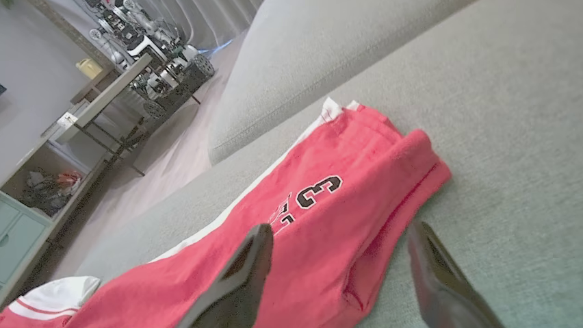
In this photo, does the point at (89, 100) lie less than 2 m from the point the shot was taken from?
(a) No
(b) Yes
a

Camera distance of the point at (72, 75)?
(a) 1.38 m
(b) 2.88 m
b

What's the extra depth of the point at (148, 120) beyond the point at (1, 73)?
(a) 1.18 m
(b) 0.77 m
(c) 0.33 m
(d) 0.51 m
d

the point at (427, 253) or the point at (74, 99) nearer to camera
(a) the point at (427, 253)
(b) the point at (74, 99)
a

